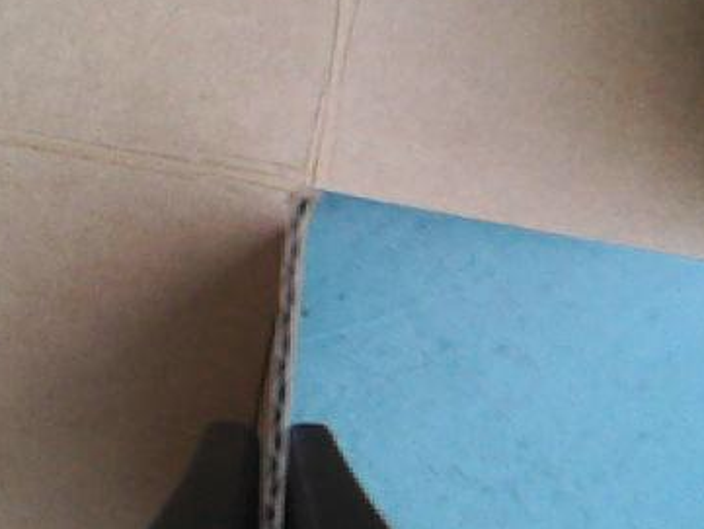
(1) I'd like to know the distance between point (348, 391) and point (697, 151). [meters]
Solution: About 0.096 metres
(2) How far away from the viewer does point (45, 375) sit? [meters]
Solution: About 0.203 metres
(3) Tell me the distance between point (613, 438) and point (660, 485). [meters]
Solution: About 0.017 metres
(4) How far does the camera sit from point (348, 391)? [meters]
Solution: About 0.222 metres
(5) What depth does the camera see point (114, 260) at? [meters]
Solution: About 0.203 metres
(6) Estimate how far point (45, 375) lies from point (277, 2) in the physical scene. [meters]
Solution: About 0.094 metres
